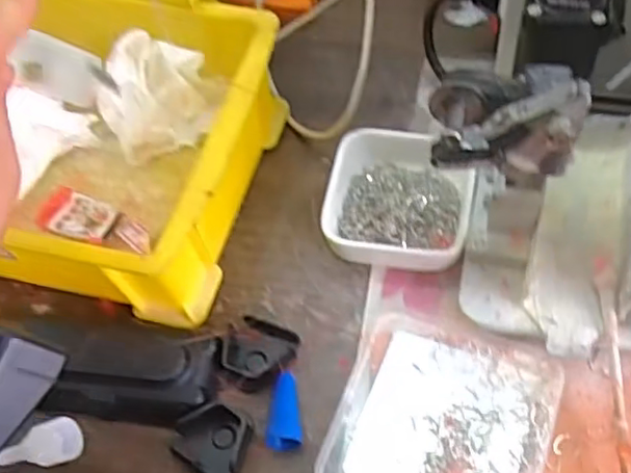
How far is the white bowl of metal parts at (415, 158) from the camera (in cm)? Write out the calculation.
Opposite edges: (323, 199), (472, 199)
True size: about 8.9 cm
Size in the image = 472 - 323 = 149 px
Focal length: about 650 px
Distance from the camera = focal length * true size / size in the image = 650 * 8.9 / 149 = 38.8 cm
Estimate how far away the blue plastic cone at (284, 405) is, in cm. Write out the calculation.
Opposite edges: (284, 369), (284, 451)
True size: about 4.3 cm
Size in the image = 451 - 369 = 82 px
Distance from the camera = focal length * true size / size in the image = 650 * 4.3 / 82 = 34.1 cm
